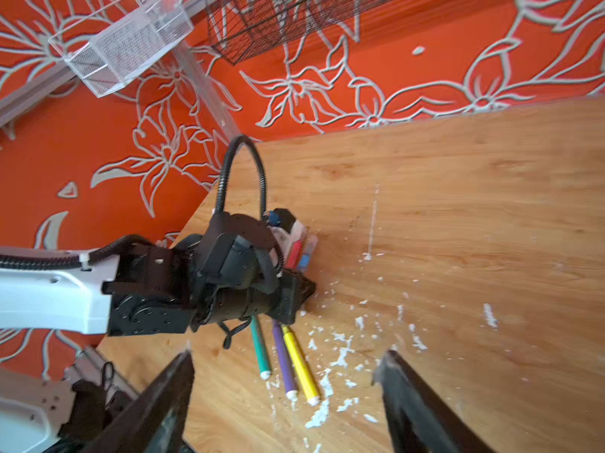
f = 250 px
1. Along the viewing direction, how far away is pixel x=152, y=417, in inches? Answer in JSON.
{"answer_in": 2.6}
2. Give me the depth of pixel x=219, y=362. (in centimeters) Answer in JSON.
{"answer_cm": 43.7}
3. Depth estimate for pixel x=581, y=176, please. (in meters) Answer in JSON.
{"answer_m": 0.395}
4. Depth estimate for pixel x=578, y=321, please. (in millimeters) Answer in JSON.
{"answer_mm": 303}
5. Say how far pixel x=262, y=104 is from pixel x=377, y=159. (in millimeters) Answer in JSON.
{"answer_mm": 421}
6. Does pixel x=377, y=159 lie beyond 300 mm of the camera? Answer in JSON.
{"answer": true}
